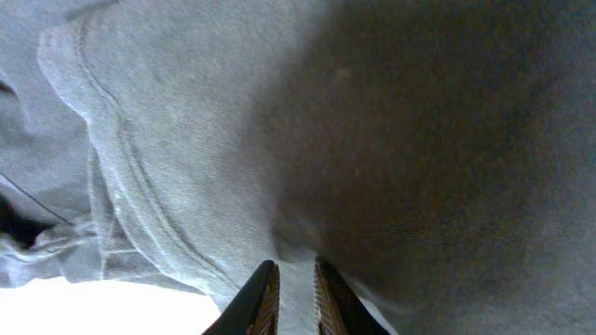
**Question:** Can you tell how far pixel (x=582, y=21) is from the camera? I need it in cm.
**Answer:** roughly 7.1 cm

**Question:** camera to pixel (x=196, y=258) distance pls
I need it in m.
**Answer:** roughly 0.116 m

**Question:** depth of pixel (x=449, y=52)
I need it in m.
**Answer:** roughly 0.082 m

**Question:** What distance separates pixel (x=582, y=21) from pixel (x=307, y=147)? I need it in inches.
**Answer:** roughly 3.0 in

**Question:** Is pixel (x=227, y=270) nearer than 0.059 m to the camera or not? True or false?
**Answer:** false

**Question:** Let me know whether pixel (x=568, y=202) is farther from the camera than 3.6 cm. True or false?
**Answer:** true

